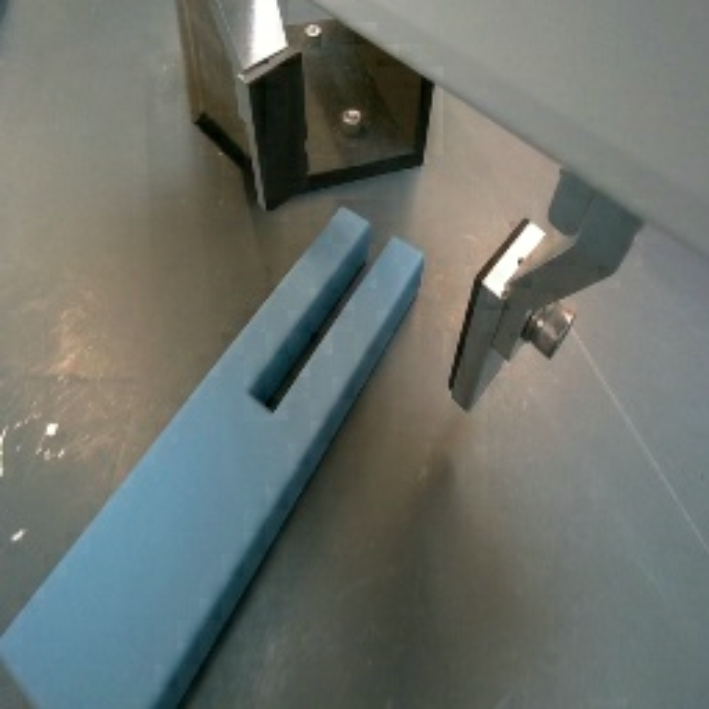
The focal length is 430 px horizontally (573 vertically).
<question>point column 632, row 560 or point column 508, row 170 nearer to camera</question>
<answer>point column 632, row 560</answer>
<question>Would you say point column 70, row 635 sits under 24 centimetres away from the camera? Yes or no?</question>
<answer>Yes</answer>
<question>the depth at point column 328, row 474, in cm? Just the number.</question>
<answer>14.1</answer>
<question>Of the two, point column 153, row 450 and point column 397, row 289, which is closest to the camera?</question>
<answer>point column 153, row 450</answer>
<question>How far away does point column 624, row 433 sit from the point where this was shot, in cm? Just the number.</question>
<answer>15.1</answer>
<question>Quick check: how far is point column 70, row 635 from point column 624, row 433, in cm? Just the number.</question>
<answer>17.4</answer>
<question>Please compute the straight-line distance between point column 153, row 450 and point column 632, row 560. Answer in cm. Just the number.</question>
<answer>14.6</answer>
